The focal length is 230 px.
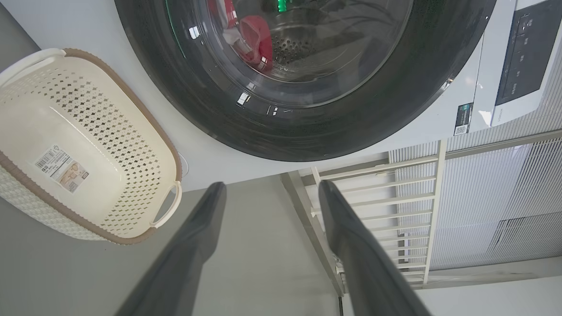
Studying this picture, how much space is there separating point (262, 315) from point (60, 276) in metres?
0.854

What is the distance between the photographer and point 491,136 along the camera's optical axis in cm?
142.8

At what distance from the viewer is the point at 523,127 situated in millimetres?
1398

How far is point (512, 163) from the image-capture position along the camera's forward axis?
61.94 inches

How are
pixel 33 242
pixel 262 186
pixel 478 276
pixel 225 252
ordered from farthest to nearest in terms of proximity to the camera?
1. pixel 478 276
2. pixel 262 186
3. pixel 225 252
4. pixel 33 242

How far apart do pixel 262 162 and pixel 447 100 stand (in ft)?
1.198

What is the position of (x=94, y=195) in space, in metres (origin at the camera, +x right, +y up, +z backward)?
(-0.377, -0.076, -0.445)

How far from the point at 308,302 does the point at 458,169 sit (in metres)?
1.438

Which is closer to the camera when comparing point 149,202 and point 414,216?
point 149,202

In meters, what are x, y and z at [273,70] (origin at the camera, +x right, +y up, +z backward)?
(-0.014, 0.174, -0.465)

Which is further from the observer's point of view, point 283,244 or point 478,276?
point 478,276

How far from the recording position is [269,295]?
1104mm

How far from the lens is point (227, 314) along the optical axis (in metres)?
0.760

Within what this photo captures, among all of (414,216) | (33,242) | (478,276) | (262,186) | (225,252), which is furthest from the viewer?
(478,276)

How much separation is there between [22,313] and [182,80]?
428 millimetres

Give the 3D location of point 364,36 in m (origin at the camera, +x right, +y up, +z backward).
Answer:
(0.132, 0.192, -0.373)

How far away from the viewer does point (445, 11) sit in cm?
29.6

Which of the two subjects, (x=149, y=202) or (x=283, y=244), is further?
(x=283, y=244)

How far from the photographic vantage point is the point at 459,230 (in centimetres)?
213.1

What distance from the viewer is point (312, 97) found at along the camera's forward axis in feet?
1.374

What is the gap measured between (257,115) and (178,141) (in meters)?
0.203

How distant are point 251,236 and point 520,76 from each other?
1.016 m

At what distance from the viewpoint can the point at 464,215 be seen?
1.976 m
